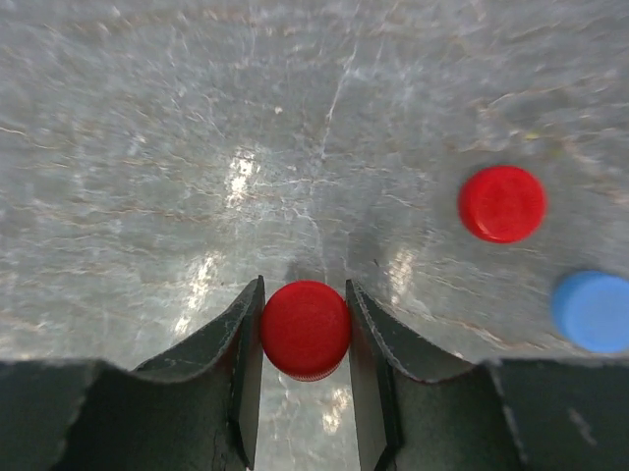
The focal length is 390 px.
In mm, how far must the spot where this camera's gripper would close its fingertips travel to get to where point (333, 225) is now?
35

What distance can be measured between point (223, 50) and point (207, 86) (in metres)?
0.017

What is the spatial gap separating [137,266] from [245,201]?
61 mm

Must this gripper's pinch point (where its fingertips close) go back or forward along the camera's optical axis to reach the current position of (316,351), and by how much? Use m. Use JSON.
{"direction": "back", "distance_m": 0.025}

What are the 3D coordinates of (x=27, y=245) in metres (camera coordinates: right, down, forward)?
(-0.139, 0.005, 0.184)

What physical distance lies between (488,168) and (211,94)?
123mm

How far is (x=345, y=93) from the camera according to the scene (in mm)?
165

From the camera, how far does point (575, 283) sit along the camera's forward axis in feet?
0.519

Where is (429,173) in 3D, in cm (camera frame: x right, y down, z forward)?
(5.0, -2.7, 16.4)

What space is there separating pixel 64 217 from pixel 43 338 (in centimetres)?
6.2

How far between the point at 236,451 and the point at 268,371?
0.096 metres

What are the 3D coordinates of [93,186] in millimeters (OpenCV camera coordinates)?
(-102, -23, 179)

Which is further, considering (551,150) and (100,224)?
(100,224)

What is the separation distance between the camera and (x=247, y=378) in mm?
96

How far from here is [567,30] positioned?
154 mm

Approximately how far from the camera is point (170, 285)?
179mm

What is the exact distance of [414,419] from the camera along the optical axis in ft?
0.179

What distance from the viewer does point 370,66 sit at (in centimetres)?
16.3

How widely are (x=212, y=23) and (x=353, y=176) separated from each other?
0.091 meters

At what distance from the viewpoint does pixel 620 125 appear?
156mm

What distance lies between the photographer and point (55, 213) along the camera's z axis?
182 mm

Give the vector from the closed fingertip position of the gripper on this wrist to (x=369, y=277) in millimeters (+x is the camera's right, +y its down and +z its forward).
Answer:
(27, -3, 21)

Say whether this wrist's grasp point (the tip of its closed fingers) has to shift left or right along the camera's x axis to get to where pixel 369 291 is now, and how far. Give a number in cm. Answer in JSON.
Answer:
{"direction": "right", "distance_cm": 2.7}
